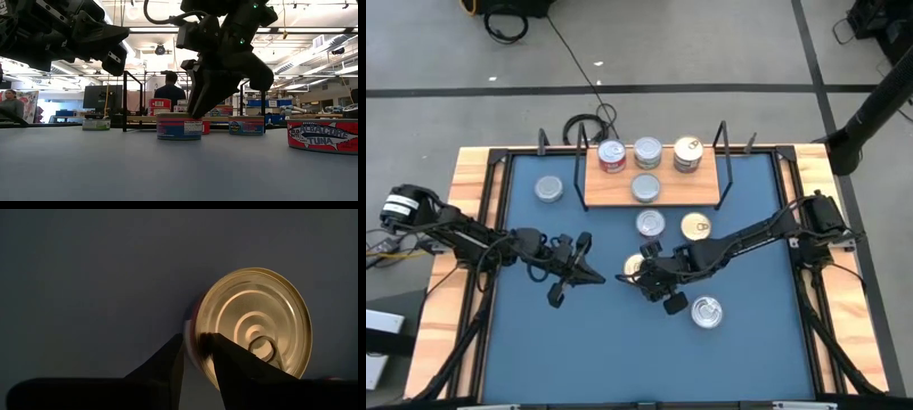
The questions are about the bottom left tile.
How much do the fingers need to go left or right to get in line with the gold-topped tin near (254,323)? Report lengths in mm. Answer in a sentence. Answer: Seen from the wrist camera, the gold-topped tin near (254,323) is offset from the fingertips by 38 mm right.
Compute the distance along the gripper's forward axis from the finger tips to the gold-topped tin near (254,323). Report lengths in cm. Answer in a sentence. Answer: To be level with the gold-topped tin near (254,323), the gripper must still advance 1.2 cm.
